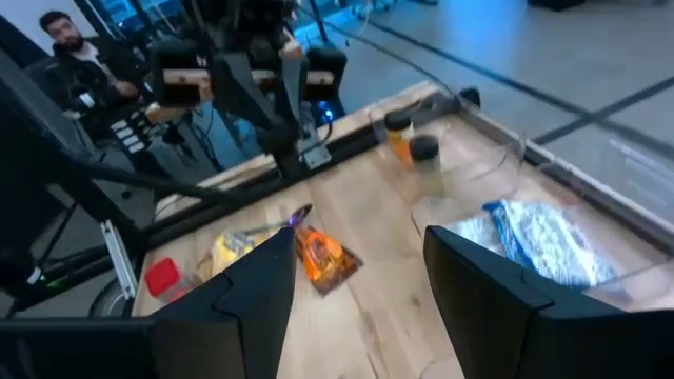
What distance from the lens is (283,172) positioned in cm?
73.2

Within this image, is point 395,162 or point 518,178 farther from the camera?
point 395,162

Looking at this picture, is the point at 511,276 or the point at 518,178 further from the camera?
the point at 518,178

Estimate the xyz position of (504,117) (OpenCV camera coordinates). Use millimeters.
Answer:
(1021, -421, 2048)

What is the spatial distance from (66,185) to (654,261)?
85.8cm

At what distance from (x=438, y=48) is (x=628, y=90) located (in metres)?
1.62

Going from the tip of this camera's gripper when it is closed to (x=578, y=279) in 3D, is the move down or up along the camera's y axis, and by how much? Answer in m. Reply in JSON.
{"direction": "down", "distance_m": 0.076}

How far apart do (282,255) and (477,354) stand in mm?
53

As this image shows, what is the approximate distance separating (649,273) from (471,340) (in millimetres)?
435

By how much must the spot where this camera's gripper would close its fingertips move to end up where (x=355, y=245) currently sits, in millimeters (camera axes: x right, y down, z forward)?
(22, 74, 441)

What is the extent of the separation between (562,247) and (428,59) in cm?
297.7

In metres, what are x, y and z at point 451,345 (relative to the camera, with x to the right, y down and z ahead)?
(0.133, 0.180, 0.389)

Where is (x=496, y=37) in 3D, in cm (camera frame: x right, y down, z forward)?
(139.2, -129.4, 293.0)

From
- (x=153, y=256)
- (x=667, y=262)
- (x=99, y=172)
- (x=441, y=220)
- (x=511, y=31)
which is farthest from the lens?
(x=511, y=31)

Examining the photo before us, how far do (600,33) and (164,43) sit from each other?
3105 mm

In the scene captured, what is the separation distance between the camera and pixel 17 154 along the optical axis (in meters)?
0.54

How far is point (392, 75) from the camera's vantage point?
2.98m

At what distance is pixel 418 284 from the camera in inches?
18.16

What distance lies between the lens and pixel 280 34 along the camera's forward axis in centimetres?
34.1

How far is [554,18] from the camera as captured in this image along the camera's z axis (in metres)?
2.84

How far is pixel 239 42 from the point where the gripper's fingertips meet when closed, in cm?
28.6

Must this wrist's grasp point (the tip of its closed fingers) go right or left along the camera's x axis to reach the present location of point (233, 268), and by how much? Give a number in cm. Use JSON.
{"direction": "left", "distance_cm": 3.3}

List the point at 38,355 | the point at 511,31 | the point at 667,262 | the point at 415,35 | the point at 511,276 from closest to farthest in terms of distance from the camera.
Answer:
the point at 38,355, the point at 511,276, the point at 667,262, the point at 511,31, the point at 415,35

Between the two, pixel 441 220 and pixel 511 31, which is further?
pixel 511 31

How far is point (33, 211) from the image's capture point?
2733mm

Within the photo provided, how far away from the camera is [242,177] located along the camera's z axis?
32.04 inches

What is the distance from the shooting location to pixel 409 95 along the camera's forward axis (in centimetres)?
84.9
